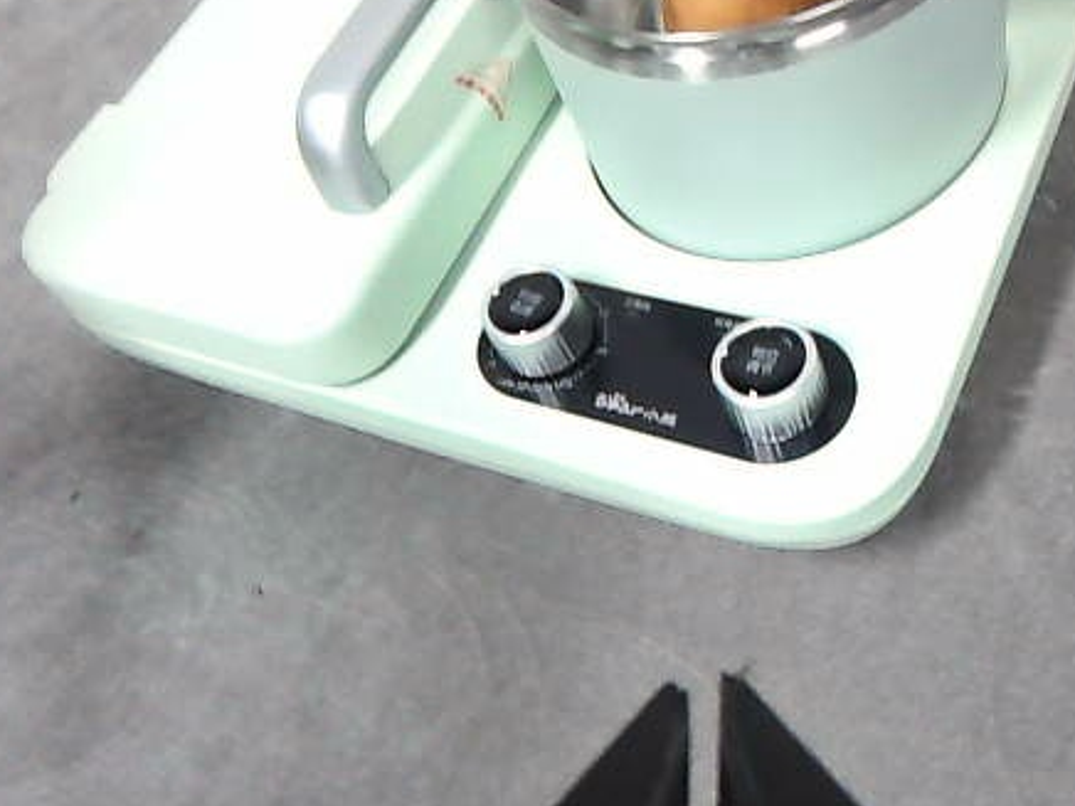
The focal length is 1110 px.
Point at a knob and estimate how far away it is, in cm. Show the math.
Position in the image: (538, 314)
Endpoints: (508, 282), (571, 367)
Apparent size = √((571 − 508)² + (367 − 282)²) = 106 px
Real size ≈ 3.5 cm
Distance from the camera = focal length × real size / apparent size = 1110 × 3.5 / 106 = 36.7 cm
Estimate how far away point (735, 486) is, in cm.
33.6
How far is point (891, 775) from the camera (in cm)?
33.7
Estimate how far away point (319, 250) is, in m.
0.38
